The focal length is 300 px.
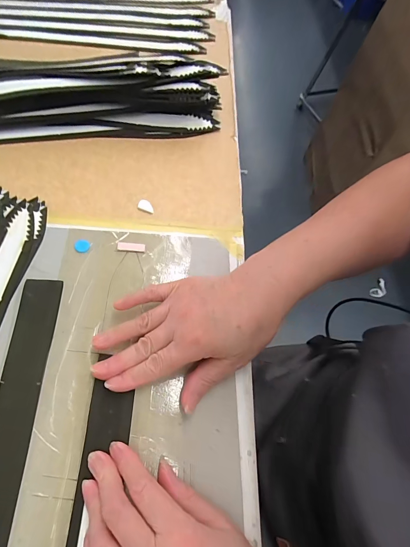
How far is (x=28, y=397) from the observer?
0.223 meters

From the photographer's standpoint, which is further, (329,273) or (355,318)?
(355,318)

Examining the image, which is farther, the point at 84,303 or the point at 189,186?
the point at 189,186

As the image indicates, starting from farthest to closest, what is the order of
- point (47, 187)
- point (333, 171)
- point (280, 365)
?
point (333, 171)
point (280, 365)
point (47, 187)

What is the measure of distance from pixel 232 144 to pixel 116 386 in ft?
1.165

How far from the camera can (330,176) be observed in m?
1.482

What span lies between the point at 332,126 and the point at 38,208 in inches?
58.88

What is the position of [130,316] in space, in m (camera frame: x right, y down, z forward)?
(-0.076, 0.044, 0.283)

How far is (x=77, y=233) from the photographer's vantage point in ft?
1.055

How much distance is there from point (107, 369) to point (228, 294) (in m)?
0.120

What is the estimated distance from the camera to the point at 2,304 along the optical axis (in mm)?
258

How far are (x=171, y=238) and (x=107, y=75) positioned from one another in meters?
0.233

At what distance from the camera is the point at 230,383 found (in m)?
0.268

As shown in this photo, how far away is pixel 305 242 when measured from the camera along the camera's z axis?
0.285m

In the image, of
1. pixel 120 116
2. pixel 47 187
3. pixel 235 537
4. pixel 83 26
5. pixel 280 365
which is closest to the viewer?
pixel 235 537

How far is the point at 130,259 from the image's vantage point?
0.317 meters

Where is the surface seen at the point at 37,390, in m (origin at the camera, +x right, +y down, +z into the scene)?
(-0.145, 0.101, 0.228)

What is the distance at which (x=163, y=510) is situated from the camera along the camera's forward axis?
7.00 inches

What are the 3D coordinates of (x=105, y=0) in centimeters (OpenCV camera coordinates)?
(-21.3, -54.3, 63.0)

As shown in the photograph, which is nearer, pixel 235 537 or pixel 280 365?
pixel 235 537

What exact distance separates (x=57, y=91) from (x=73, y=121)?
0.120 ft

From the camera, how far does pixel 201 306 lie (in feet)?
0.823

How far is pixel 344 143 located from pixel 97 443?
1.483m
